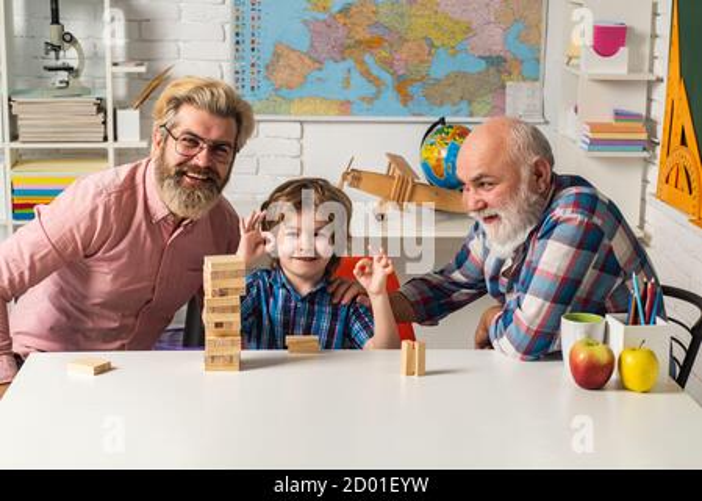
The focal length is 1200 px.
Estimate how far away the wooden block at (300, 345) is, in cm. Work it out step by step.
Edge pixels: (285, 344), (319, 344)
Physical size ≈ 7.6 cm
Size in pixels = 319 − 285 = 34 px
Depth = focal length × physical size ÷ size in pixels = 1200 × 7.6 ÷ 34 = 268.2 cm
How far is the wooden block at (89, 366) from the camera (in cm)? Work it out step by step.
Edge pixels: (67, 365), (112, 367)
Physical size ≈ 9.5 cm
Size in pixels = √((112 − 67)² + (367 − 365)²) = 45 px
Depth = focal length × physical size ÷ size in pixels = 1200 × 9.5 ÷ 45 = 253.3 cm
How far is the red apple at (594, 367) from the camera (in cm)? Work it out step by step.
Edge pixels: (591, 339), (591, 390)
Physical size ≈ 10.2 cm
Size in pixels = 390 − 339 = 51 px
Depth = focal length × physical size ÷ size in pixels = 1200 × 10.2 ÷ 51 = 240.0 cm
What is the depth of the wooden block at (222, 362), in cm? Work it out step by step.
Edge pixels: (204, 362), (240, 362)
Physical size ≈ 7.7 cm
Size in pixels = 240 − 204 = 36 px
Depth = focal length × physical size ÷ size in pixels = 1200 × 7.7 ÷ 36 = 256.7 cm
